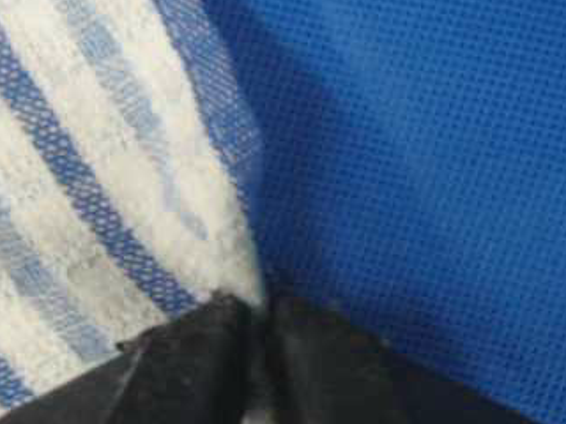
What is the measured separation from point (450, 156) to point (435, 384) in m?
0.053

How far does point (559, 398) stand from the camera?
0.158 metres

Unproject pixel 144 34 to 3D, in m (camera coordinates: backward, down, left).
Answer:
(-0.156, -0.024, 0.019)

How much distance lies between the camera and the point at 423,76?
0.157 meters

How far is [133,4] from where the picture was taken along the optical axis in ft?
0.511

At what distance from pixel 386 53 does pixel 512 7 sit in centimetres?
1.8

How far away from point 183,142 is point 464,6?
0.137 feet

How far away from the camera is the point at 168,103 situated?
15.5 cm

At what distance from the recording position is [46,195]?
0.507 ft

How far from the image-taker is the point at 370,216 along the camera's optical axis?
0.158 m

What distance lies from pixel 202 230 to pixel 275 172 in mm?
13

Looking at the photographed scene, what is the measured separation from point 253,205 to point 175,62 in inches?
0.86

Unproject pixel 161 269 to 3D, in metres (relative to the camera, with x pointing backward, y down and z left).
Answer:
(-0.154, 0.008, 0.016)

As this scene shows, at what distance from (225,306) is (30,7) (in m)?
0.049

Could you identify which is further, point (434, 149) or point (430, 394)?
point (434, 149)

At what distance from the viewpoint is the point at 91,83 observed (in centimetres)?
15.6

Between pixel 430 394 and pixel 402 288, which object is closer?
pixel 430 394

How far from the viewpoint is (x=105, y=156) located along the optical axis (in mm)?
156

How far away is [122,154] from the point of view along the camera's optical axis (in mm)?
156

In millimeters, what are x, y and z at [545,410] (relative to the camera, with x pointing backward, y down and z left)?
(-158, 27, -36)
